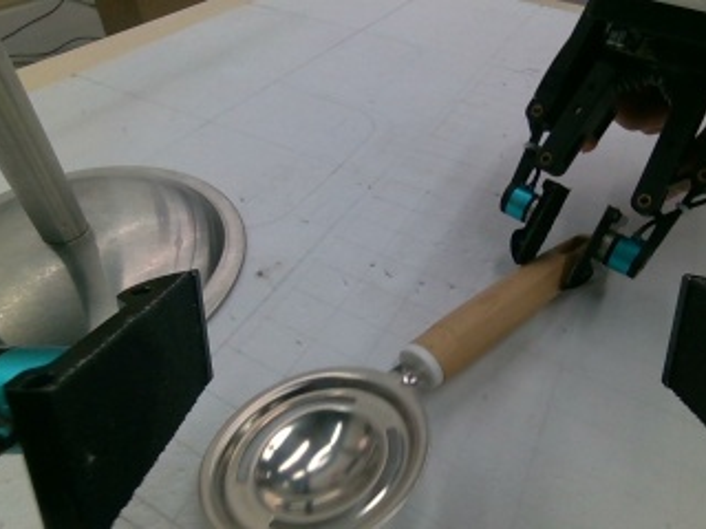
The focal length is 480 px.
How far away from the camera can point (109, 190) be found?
0.27 metres

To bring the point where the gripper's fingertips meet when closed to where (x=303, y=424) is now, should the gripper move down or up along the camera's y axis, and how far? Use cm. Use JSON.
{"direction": "down", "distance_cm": 4.7}

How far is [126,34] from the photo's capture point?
0.43 metres

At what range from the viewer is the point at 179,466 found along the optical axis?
0.538ft

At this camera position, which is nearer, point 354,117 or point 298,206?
point 298,206

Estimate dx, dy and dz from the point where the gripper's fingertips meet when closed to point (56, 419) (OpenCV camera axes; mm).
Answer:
(-54, 11, -53)

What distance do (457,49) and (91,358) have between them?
1.435 ft

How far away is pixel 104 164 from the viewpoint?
28.8cm

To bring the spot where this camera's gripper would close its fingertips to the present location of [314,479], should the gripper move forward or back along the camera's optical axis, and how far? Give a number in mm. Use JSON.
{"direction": "forward", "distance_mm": 39}

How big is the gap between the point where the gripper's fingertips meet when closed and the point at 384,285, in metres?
0.11

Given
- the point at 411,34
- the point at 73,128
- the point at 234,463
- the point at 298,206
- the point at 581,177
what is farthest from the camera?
the point at 411,34

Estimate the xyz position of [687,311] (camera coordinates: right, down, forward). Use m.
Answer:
(0.057, 0.008, 0.077)

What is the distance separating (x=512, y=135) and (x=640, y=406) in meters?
0.20

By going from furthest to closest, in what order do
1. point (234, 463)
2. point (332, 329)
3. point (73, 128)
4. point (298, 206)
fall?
point (73, 128), point (298, 206), point (332, 329), point (234, 463)

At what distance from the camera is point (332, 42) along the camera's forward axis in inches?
16.84

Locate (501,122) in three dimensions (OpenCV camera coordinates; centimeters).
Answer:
(10.7, -10.2, 33.7)

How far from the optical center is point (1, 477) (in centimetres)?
16.0

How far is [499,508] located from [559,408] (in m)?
0.05

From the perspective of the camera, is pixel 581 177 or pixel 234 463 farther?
pixel 581 177

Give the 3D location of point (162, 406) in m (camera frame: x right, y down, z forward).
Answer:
(-0.032, 0.024, 0.083)

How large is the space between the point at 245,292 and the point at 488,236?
0.13 meters

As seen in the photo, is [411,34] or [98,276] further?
[411,34]

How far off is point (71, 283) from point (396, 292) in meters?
0.14

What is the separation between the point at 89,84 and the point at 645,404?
0.40m

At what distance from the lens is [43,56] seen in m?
1.93

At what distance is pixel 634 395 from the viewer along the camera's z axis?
0.18 m

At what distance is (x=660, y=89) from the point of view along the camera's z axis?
18.0cm
